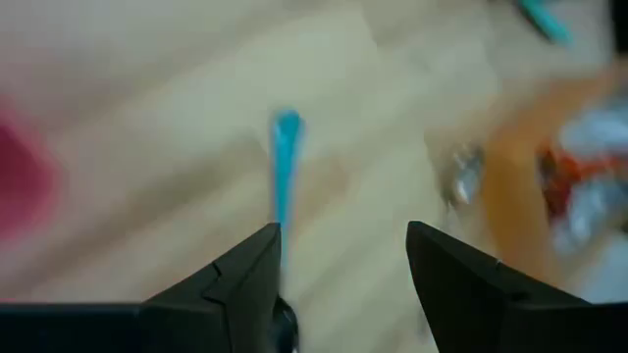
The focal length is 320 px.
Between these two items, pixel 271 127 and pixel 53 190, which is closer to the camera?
pixel 53 190

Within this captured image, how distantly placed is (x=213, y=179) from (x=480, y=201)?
28.3 centimetres

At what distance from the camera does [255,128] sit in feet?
0.717

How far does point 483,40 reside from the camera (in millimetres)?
320

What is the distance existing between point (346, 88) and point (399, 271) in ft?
0.572

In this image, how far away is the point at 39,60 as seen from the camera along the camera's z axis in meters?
0.161

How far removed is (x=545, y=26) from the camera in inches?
14.19

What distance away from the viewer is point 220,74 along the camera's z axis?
203 mm

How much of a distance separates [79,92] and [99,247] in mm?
87

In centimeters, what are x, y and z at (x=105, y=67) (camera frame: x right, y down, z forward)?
(-11.7, -6.2, 17.4)

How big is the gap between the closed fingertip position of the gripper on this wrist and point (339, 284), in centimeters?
17.3

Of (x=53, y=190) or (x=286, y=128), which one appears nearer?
(x=53, y=190)

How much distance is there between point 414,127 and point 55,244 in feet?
0.892

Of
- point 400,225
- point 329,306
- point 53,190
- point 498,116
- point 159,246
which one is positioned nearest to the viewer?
point 53,190

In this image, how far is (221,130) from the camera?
0.208 meters

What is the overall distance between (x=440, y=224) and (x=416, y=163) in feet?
0.237

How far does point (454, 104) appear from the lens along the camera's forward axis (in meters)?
0.311

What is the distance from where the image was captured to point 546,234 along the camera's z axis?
0.305 m

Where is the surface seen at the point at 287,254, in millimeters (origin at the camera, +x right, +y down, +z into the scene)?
(-23, 57, 240)

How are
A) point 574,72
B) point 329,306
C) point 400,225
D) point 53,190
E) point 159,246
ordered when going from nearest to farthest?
1. point 53,190
2. point 159,246
3. point 329,306
4. point 400,225
5. point 574,72

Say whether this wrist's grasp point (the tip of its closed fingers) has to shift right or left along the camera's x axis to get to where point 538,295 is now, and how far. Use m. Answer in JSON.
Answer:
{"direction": "right", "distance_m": 0.032}

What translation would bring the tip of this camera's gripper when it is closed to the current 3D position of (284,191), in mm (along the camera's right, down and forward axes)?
(-34, -10, 124)

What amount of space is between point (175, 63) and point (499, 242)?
1.225ft

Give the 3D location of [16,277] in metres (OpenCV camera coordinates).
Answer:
(-0.158, 0.051, 0.166)

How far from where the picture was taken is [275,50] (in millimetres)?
219

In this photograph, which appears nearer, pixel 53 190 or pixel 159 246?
pixel 53 190

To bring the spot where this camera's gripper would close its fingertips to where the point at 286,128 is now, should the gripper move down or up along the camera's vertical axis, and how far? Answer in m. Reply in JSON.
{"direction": "up", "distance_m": 0.055}
